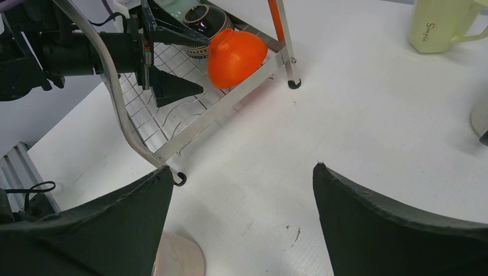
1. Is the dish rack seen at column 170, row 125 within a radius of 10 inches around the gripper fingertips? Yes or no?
no
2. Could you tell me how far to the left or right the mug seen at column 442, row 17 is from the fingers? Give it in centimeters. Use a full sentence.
The off-center distance of the mug seen at column 442, row 17 from the gripper centerline is 27.0 centimeters to the right.
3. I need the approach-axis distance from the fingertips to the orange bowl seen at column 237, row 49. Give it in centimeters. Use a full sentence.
Measured along the approach axis, the fingertips are short of the orange bowl seen at column 237, row 49 by 26.9 centimeters.
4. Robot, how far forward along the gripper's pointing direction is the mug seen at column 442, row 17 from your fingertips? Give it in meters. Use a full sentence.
Along the gripper's pointing direction, the mug seen at column 442, row 17 lies ahead of the fingertips by 0.259 meters.
